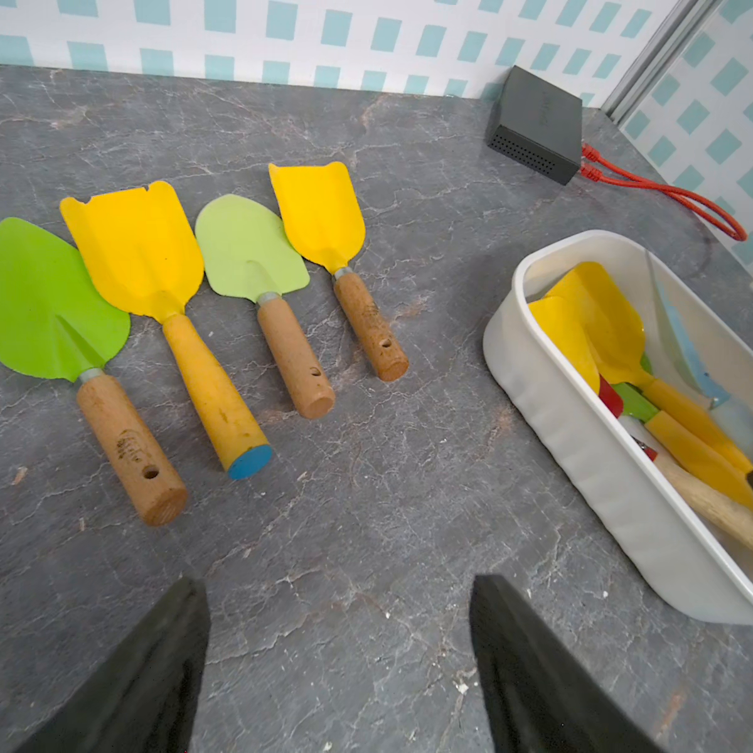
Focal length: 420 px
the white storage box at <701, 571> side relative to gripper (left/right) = right
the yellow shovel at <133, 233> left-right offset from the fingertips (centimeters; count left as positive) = 13
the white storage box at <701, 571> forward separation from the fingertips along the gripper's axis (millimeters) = 89
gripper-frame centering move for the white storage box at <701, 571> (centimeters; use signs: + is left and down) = (-19, 10)
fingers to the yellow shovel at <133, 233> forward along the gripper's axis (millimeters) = 223
